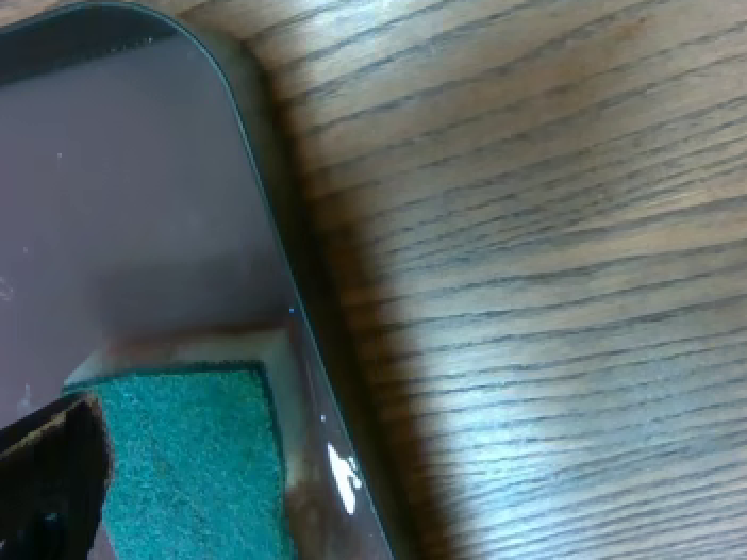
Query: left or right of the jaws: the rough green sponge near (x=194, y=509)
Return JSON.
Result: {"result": "left"}
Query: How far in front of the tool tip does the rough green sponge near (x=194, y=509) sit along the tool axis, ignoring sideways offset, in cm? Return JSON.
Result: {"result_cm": 5.5}
